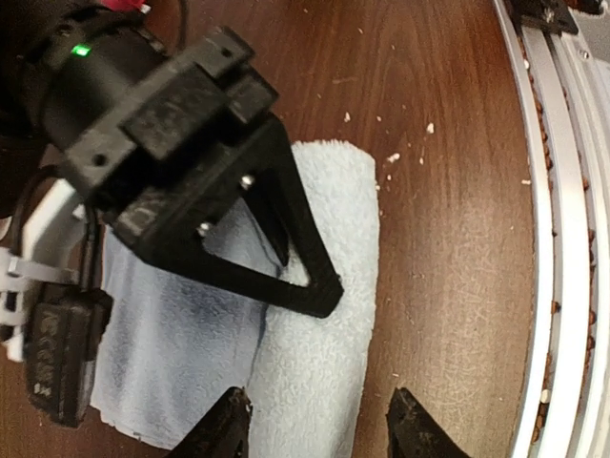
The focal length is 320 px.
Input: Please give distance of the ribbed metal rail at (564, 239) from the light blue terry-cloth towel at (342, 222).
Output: About 13.7 cm apart.
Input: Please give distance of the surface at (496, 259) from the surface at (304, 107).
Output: About 15.1 cm apart.
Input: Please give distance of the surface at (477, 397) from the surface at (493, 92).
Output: About 19.4 cm apart.
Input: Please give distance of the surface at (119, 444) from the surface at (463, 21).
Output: About 41.3 cm apart.
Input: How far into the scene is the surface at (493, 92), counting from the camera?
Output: 18.3 cm from the camera.
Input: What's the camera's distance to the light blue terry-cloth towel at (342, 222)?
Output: 14.5 cm from the camera.
